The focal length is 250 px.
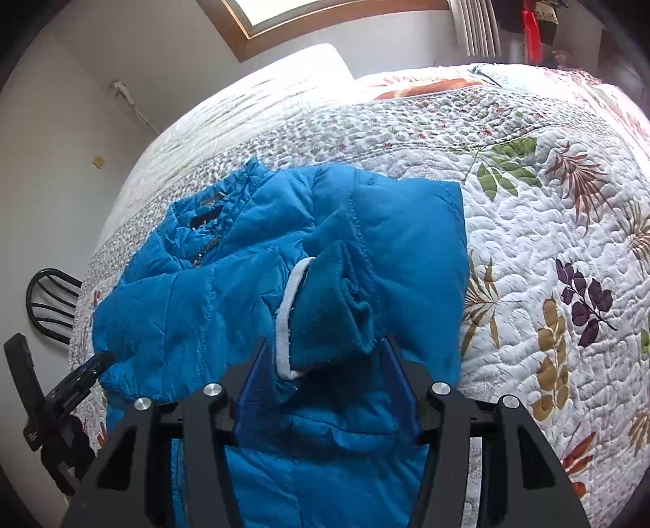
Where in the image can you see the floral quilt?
(548, 243)

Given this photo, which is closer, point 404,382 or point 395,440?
point 404,382

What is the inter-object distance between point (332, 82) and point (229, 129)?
0.244 metres

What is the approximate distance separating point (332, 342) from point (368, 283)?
0.119ft

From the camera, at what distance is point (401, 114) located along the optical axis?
0.285m

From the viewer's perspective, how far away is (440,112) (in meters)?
0.277

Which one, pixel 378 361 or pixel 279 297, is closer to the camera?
pixel 378 361

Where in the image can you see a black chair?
[53,300]

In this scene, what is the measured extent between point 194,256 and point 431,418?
0.289 m

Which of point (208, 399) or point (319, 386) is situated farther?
point (319, 386)

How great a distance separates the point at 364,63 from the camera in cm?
116.4

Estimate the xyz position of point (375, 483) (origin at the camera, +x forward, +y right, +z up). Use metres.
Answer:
(0.109, 0.030, -0.124)

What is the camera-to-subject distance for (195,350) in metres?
0.181

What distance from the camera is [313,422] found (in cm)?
12.7

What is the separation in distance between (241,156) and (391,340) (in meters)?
0.363

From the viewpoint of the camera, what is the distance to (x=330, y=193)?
21.4 cm

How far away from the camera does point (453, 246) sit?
127 mm

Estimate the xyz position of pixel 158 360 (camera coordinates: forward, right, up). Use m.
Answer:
(0.192, -0.162, -0.082)

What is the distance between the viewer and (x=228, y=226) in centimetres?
26.2
